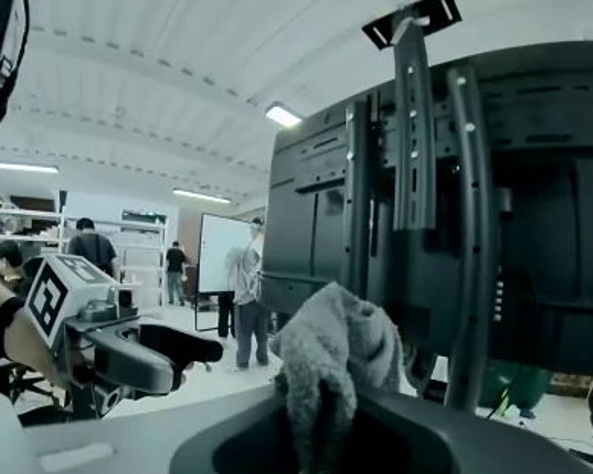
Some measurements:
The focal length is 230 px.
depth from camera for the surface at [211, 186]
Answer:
Maybe 4.81 m.
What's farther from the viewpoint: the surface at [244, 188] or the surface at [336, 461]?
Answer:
Looks like the surface at [244, 188].
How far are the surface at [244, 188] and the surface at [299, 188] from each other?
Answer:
They're about 4.41 m apart.
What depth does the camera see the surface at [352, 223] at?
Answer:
Estimated at 0.41 m.
